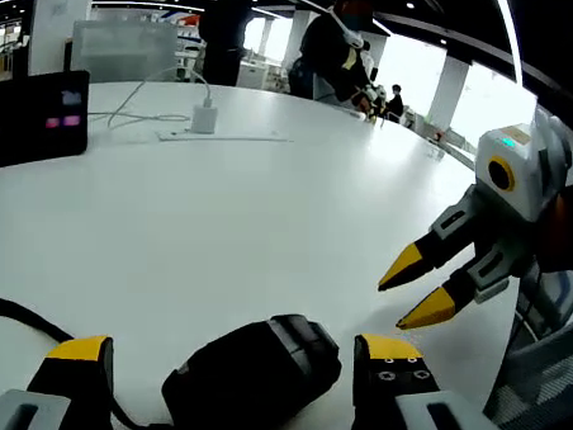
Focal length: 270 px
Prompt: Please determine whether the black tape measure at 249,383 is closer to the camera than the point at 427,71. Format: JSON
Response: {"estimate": true}

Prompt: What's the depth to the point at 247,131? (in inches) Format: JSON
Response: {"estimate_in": 22.5}

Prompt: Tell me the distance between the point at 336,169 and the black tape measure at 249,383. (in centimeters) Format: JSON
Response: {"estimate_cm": 49.0}

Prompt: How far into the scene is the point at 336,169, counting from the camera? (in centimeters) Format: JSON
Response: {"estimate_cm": 53.6}

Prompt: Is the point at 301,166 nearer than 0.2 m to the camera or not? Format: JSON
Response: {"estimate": false}

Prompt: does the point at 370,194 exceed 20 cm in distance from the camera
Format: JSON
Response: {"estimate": true}

